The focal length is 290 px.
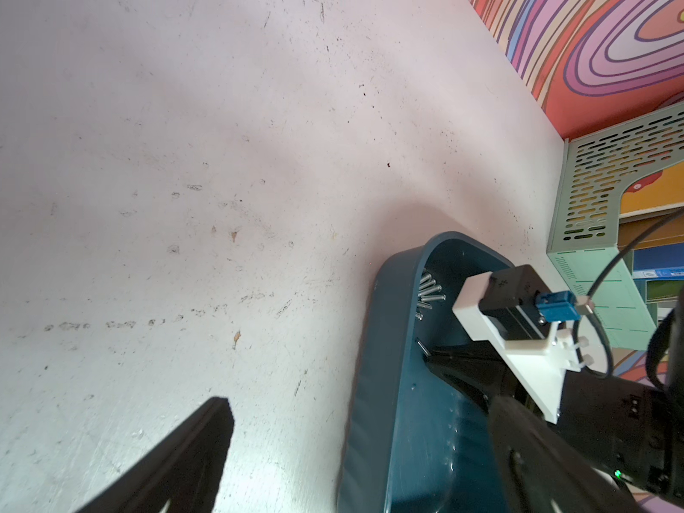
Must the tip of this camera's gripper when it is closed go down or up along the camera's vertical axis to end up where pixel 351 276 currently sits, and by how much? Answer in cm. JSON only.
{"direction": "up", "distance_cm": 3.4}

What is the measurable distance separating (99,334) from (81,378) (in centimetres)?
2.1

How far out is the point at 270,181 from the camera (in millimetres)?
211

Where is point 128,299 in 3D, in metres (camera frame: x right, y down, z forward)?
(-0.116, 0.022, 0.163)

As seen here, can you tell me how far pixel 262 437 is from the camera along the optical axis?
194 millimetres

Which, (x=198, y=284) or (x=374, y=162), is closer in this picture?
(x=198, y=284)

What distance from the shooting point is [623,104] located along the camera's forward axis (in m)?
0.47

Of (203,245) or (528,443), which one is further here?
(203,245)

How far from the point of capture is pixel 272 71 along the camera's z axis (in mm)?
219

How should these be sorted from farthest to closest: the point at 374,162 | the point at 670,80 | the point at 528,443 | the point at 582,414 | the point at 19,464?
the point at 670,80 > the point at 374,162 > the point at 582,414 > the point at 19,464 > the point at 528,443

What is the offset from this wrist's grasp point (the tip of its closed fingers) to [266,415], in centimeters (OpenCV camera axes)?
(-5.6, 5.1, 10.1)

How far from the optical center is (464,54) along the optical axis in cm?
37.0

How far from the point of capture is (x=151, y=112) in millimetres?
175

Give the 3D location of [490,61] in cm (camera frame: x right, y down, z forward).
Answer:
(21.9, -26.9, 40.6)

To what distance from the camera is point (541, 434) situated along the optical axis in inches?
2.82

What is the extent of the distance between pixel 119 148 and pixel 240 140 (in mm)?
67

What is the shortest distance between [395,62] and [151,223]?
0.888 feet

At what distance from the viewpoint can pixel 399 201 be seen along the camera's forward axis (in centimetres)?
28.0

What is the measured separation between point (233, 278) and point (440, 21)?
0.38 meters

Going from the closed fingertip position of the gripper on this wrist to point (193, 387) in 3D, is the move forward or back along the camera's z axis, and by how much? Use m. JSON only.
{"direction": "forward", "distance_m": 0.080}

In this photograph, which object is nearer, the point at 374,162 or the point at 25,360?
the point at 25,360

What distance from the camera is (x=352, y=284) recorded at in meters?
0.24

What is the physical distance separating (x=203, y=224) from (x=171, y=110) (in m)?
0.07

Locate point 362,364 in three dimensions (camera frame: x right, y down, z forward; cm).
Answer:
(1.7, 8.2, 23.6)

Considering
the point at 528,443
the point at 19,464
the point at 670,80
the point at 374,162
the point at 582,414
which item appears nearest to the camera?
the point at 528,443

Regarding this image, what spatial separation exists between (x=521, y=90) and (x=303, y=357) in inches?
20.53

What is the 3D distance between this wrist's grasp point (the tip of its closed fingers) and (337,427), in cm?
15.0
